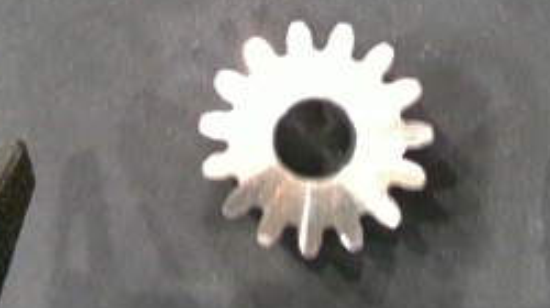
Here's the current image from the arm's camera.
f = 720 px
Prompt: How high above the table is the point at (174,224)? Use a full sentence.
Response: Measured up from the table, the point at (174,224) is at 0.0 cm.

